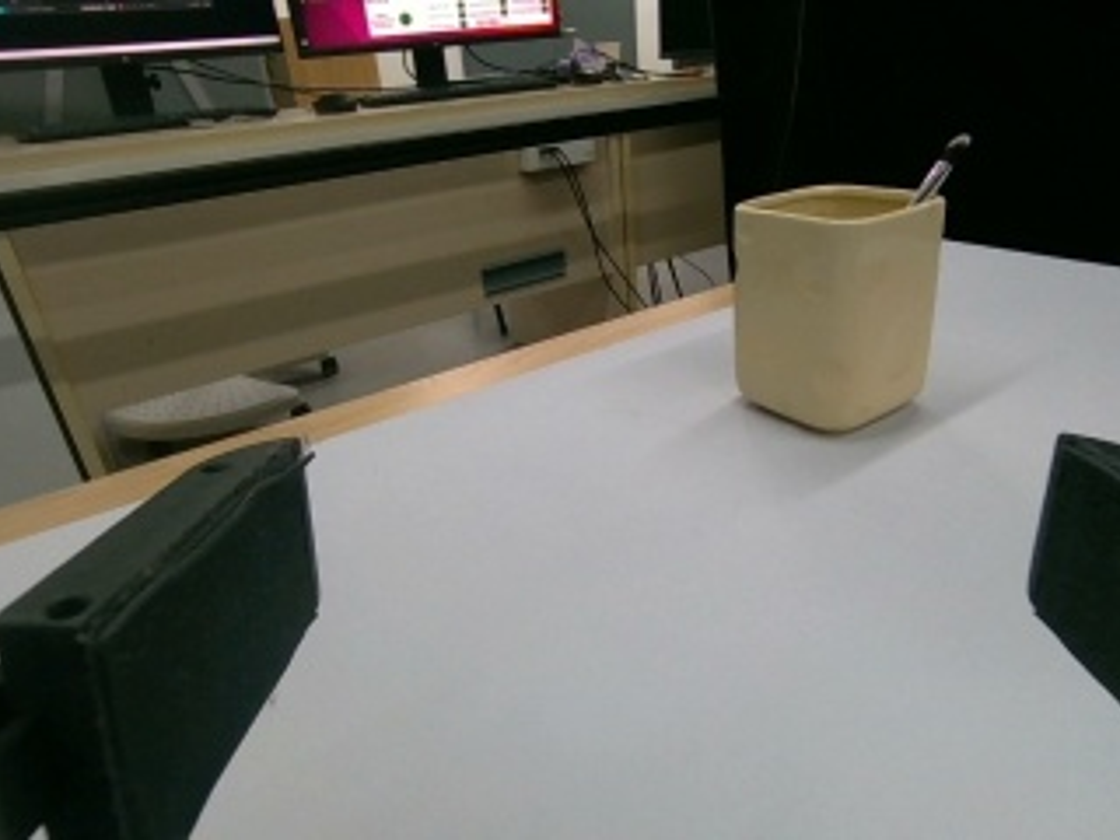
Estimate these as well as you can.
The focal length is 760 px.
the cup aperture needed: 0.10m
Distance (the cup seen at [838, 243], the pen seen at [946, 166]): 0.08m
